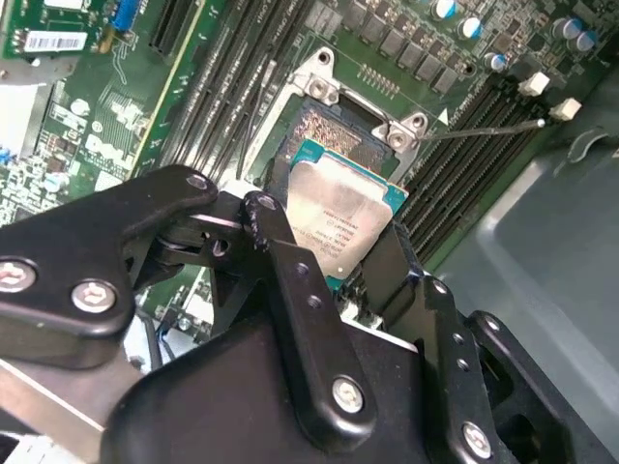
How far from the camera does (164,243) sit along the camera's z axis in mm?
98

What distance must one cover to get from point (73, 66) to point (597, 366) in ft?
0.755

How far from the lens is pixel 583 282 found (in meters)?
0.145

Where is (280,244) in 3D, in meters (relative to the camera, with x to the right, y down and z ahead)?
(-0.007, 0.003, 0.092)

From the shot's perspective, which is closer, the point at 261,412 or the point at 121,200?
the point at 261,412

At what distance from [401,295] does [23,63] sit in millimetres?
152

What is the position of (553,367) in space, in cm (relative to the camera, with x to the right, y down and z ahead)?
(8.9, 5.0, 13.7)

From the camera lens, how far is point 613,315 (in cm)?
12.8

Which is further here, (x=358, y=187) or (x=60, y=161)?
(x=60, y=161)

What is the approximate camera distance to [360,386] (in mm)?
65

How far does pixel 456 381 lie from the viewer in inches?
3.10

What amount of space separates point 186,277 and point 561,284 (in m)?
0.197

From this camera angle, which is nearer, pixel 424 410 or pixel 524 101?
pixel 424 410

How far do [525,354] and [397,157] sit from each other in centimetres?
12.0

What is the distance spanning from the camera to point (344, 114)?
0.190 meters

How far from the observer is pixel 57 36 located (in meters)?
0.136

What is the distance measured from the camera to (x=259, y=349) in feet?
0.230

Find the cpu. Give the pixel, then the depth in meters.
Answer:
[342,214], 0.143 meters
